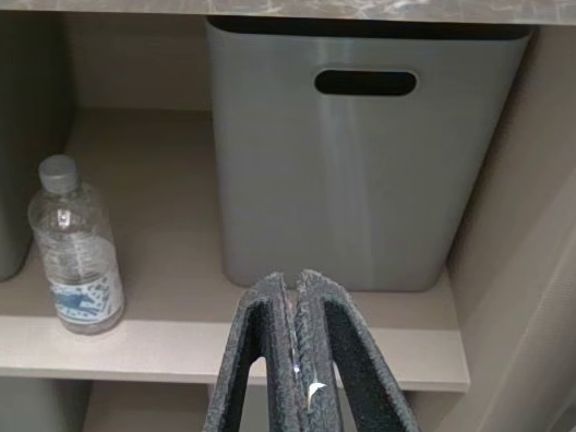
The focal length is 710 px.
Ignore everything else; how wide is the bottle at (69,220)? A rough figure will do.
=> The bottle at (69,220) has a width of 67 millimeters.
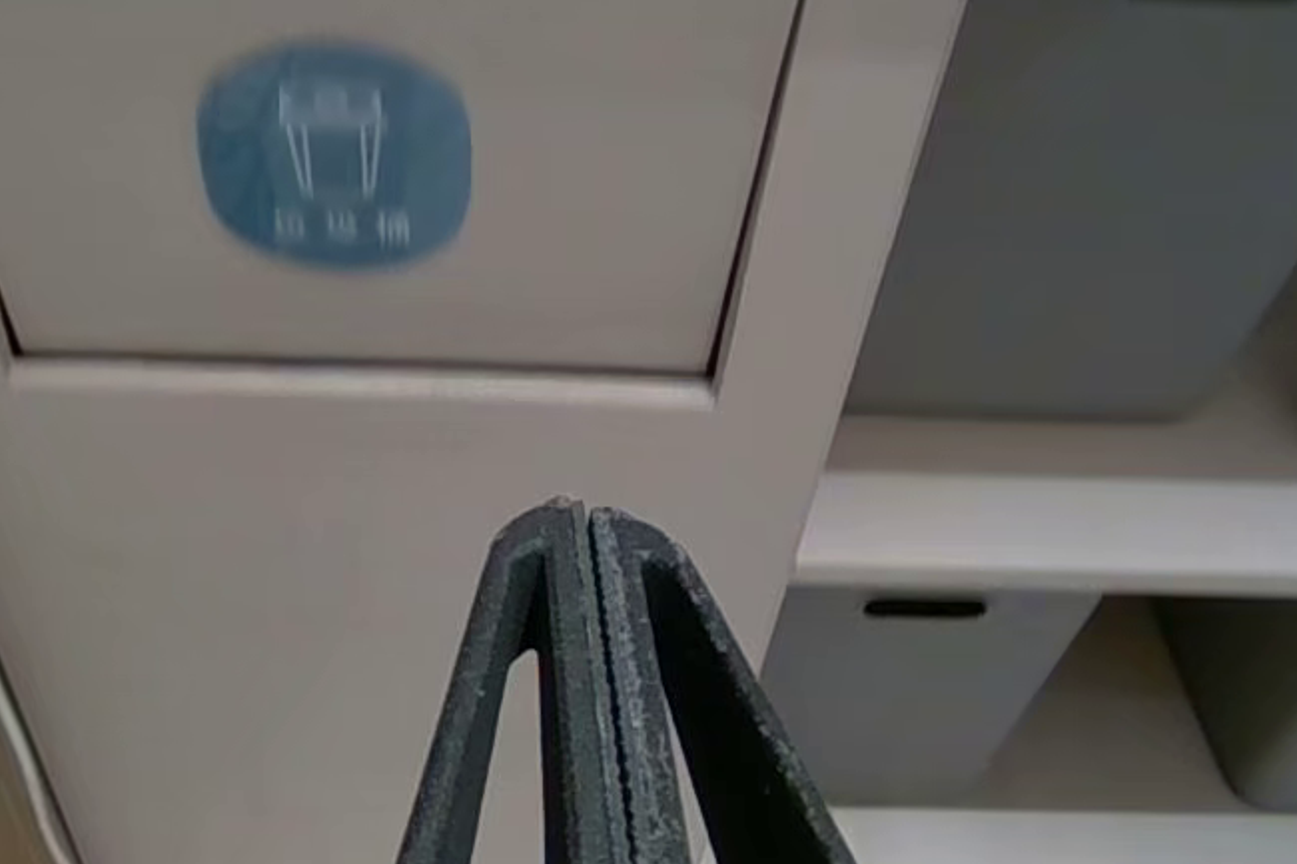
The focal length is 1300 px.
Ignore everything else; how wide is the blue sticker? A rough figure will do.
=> The blue sticker has a width of 102 millimeters.
